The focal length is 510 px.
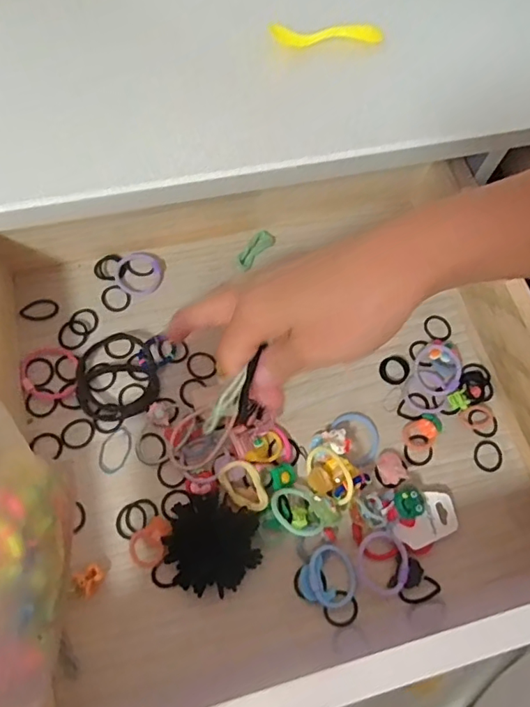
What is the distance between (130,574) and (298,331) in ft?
0.607

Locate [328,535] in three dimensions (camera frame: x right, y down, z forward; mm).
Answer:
(39, 113, 316)

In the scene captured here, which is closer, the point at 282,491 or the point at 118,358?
the point at 282,491

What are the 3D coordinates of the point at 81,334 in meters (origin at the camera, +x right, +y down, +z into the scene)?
(-0.130, -0.014, 0.363)

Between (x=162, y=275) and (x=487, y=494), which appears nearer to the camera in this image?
(x=487, y=494)

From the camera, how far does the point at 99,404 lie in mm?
343

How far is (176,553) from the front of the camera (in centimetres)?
30.5

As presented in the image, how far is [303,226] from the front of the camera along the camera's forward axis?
0.407 metres

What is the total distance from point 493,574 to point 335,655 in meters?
0.108

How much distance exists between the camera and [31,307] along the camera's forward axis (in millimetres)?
370

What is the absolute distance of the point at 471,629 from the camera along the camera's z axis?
0.780 feet

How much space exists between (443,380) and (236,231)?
0.194 metres

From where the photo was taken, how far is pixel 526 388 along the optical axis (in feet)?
1.092

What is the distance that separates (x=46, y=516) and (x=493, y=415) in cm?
29.5

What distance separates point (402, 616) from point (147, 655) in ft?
0.498

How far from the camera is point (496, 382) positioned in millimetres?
365

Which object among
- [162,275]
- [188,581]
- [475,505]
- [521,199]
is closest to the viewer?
[521,199]

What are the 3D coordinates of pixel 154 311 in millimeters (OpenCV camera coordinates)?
(-80, -31, 373)

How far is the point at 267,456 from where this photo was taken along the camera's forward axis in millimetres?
339

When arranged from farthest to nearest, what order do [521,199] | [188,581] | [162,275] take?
1. [162,275]
2. [188,581]
3. [521,199]

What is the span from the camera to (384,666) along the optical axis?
0.232 metres

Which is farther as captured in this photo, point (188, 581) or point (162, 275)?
point (162, 275)
